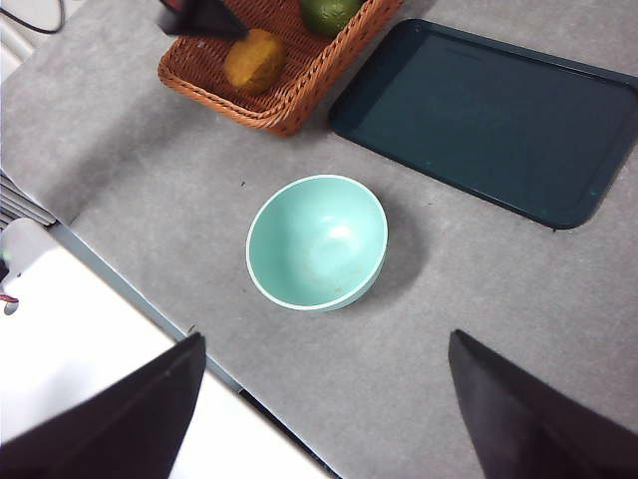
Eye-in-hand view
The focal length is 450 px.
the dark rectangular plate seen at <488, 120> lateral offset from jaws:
Right 15.2 cm
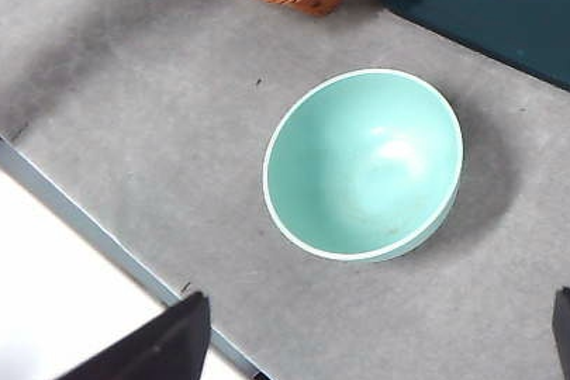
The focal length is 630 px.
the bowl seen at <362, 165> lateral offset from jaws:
Left 1.3 cm
